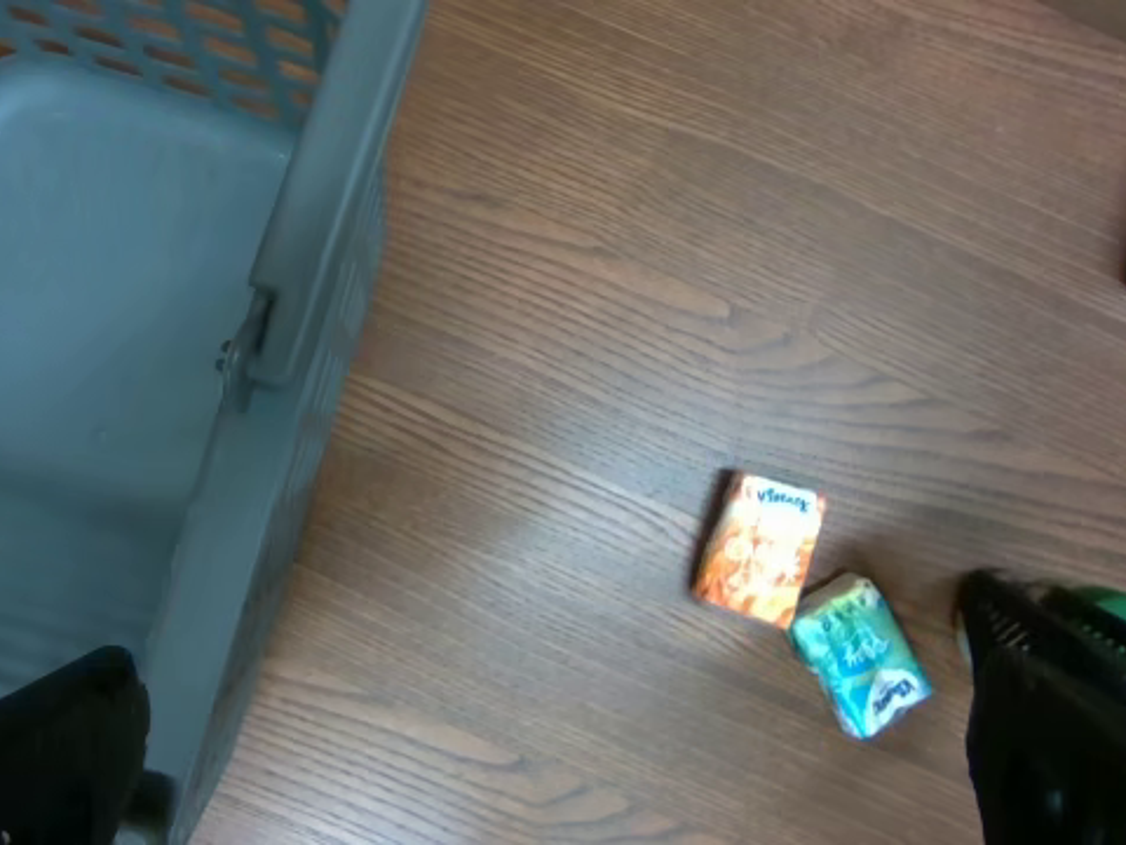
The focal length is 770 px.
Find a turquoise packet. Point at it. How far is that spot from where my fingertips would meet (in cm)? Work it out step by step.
Where the fingertips would meet: pixel (514, 694), depth ≈ 9.5 cm
Turquoise packet: pixel (843, 632), depth ≈ 41.1 cm
Forward = object depth − fingertip depth = 41.1 − 9.5 = 31.6 cm
Right of the fingertips ≈ 17.5 cm
Down from the fingertips ≈ 7.9 cm
Distance = √(forward² + right² + down²) = √(31.6² + 17.5² + 7.9²) = 37.0 cm
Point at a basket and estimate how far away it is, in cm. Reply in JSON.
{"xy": [78, 172], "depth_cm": 40.7}
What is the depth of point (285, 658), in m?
0.421
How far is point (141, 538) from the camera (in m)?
0.401
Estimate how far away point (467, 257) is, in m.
0.437
